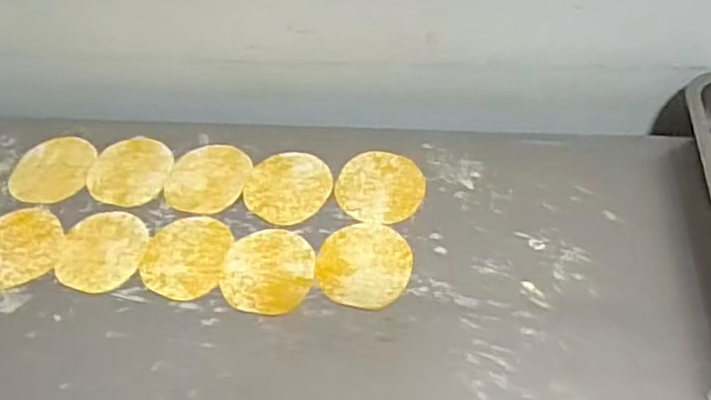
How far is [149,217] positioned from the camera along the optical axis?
0.63 metres

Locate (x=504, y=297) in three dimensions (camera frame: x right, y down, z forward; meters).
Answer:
(0.123, 0.081, 0.556)

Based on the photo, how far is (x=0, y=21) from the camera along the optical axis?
2.314 ft

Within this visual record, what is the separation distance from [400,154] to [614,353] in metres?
0.27

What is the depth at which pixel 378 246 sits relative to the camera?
594 millimetres

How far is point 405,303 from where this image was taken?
55.9 centimetres

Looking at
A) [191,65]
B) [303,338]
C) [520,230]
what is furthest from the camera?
[191,65]

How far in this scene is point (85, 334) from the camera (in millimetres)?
557

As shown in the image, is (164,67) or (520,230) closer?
(520,230)

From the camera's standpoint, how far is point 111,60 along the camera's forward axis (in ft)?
2.30

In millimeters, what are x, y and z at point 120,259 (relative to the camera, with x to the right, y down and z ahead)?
(-210, 53, 600)

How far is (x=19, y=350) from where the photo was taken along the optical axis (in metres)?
0.55

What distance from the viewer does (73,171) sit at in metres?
0.67

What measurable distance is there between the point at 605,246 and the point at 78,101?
0.54 m

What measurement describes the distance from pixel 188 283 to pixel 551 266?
1.024 ft

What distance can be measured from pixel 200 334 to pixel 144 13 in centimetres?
34.0

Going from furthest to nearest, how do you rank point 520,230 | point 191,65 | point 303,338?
point 191,65 → point 520,230 → point 303,338

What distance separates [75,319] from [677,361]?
487mm

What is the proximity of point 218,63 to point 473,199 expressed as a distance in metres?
0.29

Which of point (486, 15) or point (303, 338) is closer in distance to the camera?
point (303, 338)

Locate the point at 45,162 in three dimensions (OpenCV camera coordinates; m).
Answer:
(-0.312, -0.038, 0.677)

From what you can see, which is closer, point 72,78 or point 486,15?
point 486,15

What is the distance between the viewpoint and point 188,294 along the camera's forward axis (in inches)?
22.75
